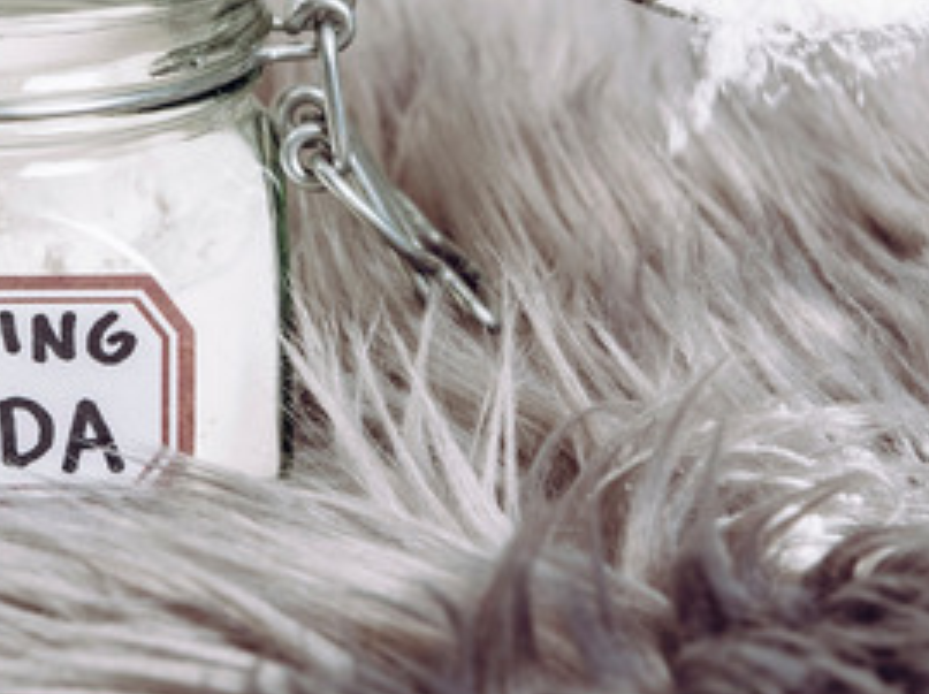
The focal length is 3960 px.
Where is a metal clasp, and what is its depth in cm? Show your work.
Location: (343, 153)
Edge pixels: (288, 1), (481, 326)
Apparent size = √((481 − 288)² + (326 − 1)²) = 378 px
Physical size ≈ 5.2 cm
Depth = focal length × physical size ÷ apparent size = 3960 × 5.2 ÷ 378 = 54.5 cm
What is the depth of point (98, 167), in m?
0.512
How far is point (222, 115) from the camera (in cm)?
52.9
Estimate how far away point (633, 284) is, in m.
0.558
